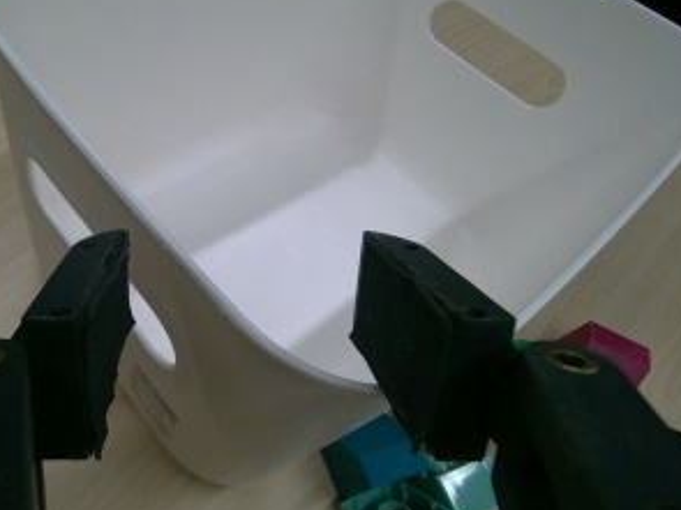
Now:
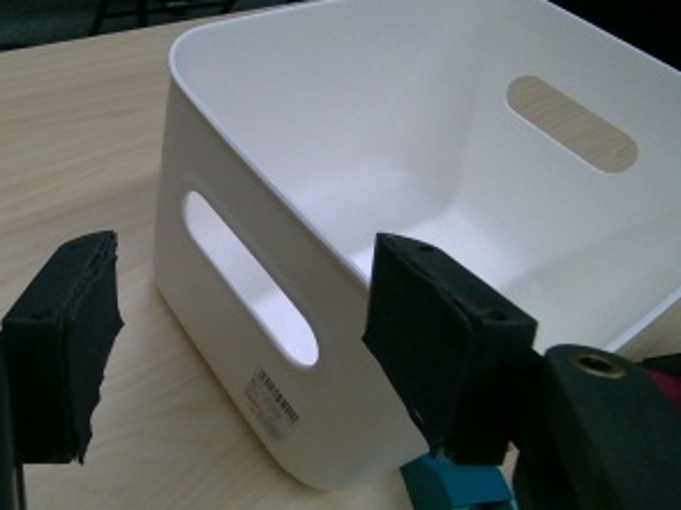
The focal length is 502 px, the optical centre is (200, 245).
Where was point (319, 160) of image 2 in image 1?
[227, 112]
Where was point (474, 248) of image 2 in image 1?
[401, 196]
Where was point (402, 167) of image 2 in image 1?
[322, 113]
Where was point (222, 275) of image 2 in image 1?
hidden
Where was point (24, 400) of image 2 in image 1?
on the gripper
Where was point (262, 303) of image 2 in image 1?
hidden
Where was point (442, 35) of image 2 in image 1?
out of view
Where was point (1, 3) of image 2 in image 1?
out of view
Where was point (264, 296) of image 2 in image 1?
hidden
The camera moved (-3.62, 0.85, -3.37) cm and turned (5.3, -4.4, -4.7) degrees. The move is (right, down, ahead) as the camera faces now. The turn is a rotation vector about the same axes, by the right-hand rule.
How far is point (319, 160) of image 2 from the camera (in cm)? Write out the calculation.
Same point in image 1: (227, 112)
Lens distortion: small
With the camera's turn undone = (227, 112) rotated by (-5.3, 4.4, 4.7) degrees = (274, 164)
Shift in x = 274 - 319 = -45 px
Pixels from centre = 274 - 200 = 74 px
Depth = (focal length · move right - pixels from centre · move ahead) / shift = (502 · (-3.62) - 74 · (-3.37)) / (-45) = (-1817.24 - (-249.38)) / (-45) = -1567.86 / (-45) = 34.8 cm
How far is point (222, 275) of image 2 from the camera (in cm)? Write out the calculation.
Same point in image 1: hidden, so can't triangulate
Estimated depth ≈ 20.7 cm
